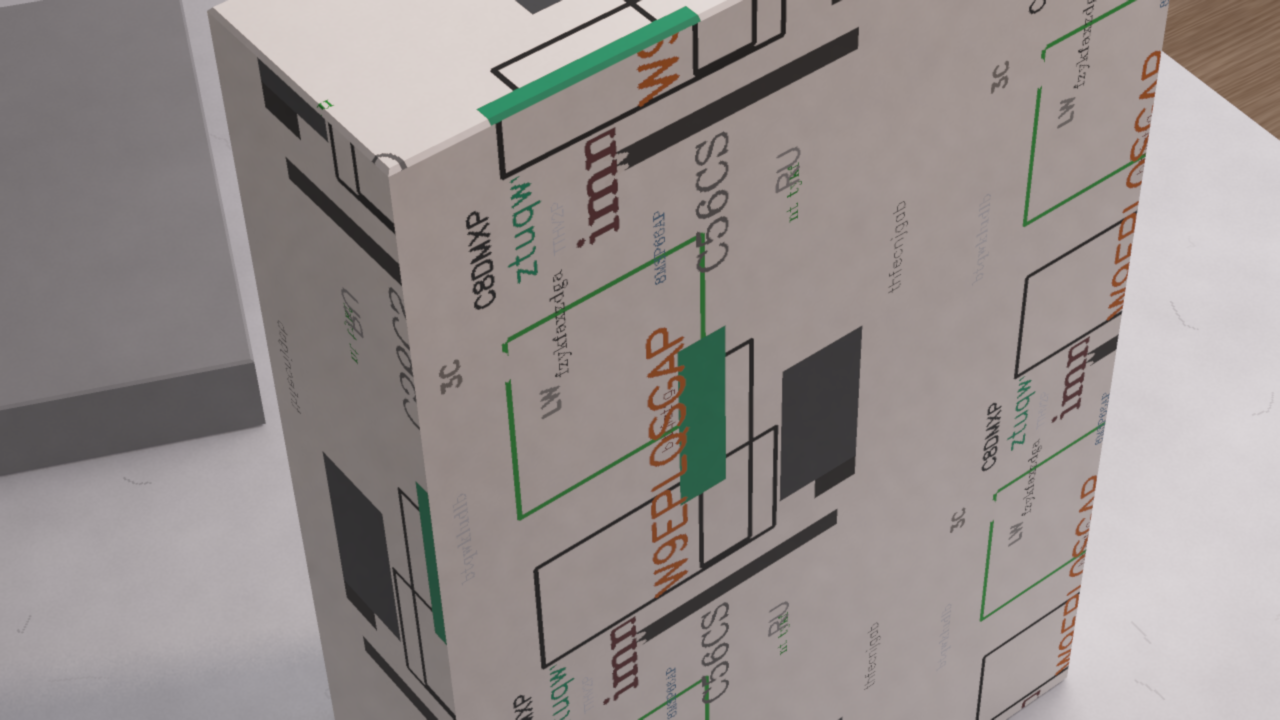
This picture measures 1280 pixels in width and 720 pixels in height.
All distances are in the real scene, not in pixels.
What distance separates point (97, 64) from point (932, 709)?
1.115ft

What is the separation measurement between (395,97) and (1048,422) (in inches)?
8.28

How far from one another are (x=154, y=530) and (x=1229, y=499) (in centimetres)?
28.3

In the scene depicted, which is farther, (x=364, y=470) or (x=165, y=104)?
(x=165, y=104)

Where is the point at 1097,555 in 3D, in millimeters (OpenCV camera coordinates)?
(118, 50, 657)

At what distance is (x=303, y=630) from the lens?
64.6cm

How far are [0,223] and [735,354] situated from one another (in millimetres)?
332

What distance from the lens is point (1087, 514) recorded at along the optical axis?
0.58 metres

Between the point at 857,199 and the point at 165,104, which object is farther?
the point at 165,104

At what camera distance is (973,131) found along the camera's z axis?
18.32 inches

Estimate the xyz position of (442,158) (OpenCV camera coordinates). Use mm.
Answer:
(-29, -30, 380)

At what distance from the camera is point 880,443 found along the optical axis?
507mm

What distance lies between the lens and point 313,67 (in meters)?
0.39

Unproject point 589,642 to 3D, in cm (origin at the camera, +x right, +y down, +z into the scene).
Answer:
(-1.0, 5.3, 48.1)

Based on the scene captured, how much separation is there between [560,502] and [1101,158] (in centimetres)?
13.3

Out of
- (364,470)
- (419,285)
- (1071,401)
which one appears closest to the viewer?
(419,285)

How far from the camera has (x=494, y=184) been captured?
1.281 ft

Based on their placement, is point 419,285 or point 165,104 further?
point 165,104

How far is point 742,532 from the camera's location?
49.4 cm

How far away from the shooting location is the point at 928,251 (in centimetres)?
47.9

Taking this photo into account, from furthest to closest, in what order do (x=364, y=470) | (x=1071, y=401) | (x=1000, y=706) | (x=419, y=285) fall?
1. (x=1000, y=706)
2. (x=1071, y=401)
3. (x=364, y=470)
4. (x=419, y=285)

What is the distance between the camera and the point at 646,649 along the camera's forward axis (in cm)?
49.6
